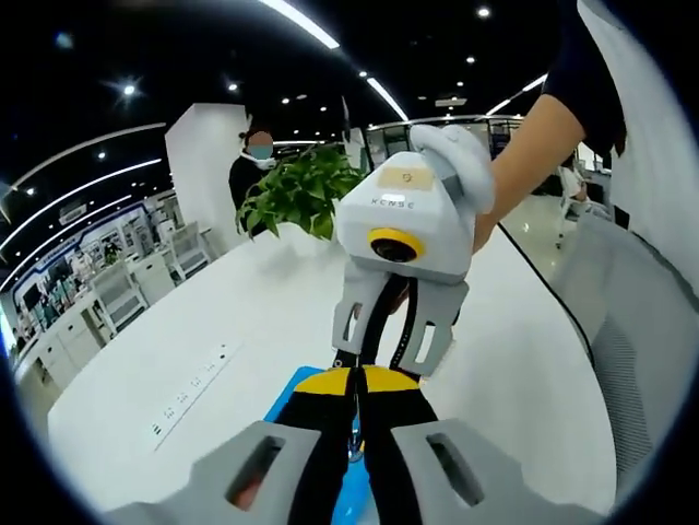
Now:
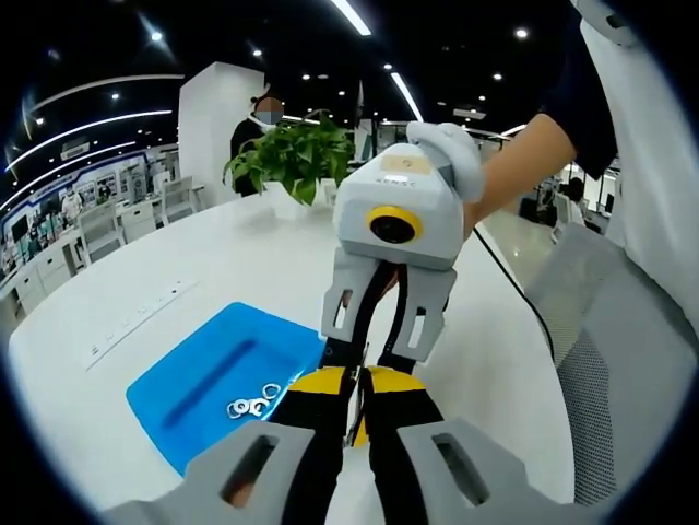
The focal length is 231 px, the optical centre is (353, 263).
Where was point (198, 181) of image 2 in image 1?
[203, 224]
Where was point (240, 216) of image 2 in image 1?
[261, 261]
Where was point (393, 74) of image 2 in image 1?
[369, 80]
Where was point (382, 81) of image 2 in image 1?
[361, 89]
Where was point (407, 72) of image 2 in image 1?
[382, 75]
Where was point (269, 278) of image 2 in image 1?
[314, 327]
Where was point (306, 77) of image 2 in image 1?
[285, 100]
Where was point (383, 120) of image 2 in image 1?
[369, 126]
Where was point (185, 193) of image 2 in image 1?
[192, 238]
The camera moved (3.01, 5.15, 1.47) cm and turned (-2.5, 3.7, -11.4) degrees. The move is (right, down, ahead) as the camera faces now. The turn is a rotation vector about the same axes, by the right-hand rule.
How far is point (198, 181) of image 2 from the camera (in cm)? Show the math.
In image 1: (203, 224)
Lens distortion: too large to triangulate
Estimated depth: about 248.6 cm
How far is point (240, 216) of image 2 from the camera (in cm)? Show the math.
In image 1: (261, 261)
Lens distortion: too large to triangulate
Estimated depth: about 77.6 cm
